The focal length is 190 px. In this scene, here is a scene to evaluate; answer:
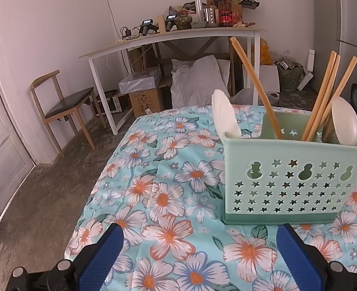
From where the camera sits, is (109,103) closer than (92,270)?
No

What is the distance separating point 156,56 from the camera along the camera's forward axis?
214.0 centimetres

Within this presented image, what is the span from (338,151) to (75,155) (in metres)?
1.683

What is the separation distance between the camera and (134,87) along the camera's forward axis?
141.2cm

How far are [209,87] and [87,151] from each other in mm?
1159

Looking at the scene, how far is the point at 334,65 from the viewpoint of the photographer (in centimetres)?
16.3

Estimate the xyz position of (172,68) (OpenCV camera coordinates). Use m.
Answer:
(-0.074, -0.757, 1.771)

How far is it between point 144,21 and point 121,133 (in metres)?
1.015

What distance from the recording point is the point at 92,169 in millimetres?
1246

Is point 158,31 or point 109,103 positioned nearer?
point 158,31

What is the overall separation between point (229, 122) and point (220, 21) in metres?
1.452

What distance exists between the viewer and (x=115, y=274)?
19.8 cm

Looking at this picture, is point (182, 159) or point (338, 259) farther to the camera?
point (182, 159)

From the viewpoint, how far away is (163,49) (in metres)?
2.098

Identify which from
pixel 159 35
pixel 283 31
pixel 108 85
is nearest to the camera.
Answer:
pixel 159 35

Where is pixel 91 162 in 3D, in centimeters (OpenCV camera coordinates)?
(-65.6, 11.1, 131.3)

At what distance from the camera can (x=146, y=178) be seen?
0.326m

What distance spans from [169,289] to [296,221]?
0.198 metres

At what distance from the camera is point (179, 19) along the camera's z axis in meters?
1.218

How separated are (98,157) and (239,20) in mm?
1736

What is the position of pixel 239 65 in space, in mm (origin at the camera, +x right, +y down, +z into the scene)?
(577, -811, 1717)

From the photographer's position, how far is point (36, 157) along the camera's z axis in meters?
1.443

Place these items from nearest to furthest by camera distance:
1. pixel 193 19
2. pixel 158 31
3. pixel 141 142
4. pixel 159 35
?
pixel 141 142 < pixel 159 35 < pixel 193 19 < pixel 158 31
